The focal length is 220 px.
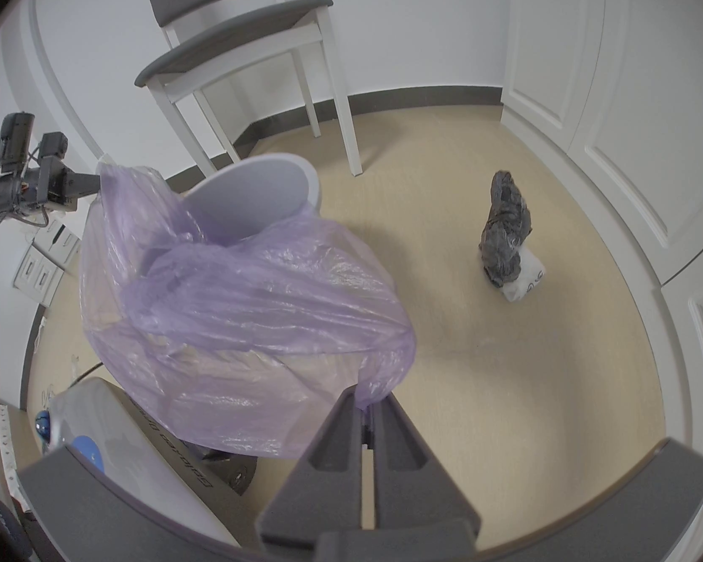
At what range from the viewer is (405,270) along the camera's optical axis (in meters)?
0.39

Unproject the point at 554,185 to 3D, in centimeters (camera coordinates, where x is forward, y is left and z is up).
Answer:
(42.0, -55.6, 26.0)

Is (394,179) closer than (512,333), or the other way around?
(512,333)

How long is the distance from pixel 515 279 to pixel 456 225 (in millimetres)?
185

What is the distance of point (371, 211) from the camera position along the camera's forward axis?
486 mm

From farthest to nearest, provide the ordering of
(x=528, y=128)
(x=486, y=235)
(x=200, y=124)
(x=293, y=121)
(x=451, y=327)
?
(x=293, y=121) → (x=200, y=124) → (x=528, y=128) → (x=451, y=327) → (x=486, y=235)

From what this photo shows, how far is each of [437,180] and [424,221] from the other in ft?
0.51

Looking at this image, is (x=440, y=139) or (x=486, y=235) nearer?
(x=486, y=235)

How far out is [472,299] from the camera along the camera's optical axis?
0.34m

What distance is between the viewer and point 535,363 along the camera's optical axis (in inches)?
10.23

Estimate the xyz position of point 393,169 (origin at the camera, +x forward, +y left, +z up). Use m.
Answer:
(0.553, -0.113, 0.307)

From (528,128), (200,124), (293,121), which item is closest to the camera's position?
(528,128)

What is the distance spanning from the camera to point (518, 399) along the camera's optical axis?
0.24 metres

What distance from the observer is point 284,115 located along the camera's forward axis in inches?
31.53

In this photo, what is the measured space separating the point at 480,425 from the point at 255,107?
1.25m

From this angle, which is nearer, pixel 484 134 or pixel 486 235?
pixel 486 235

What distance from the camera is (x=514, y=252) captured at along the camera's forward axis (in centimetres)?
25.4

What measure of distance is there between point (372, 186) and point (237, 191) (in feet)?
1.17

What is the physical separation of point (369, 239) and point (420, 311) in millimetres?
185

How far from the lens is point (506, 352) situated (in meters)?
0.28

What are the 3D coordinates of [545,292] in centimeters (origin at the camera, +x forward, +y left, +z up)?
(30.6, -34.9, -2.4)

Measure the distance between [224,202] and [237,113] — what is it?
0.81m

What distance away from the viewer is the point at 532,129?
1.512 feet
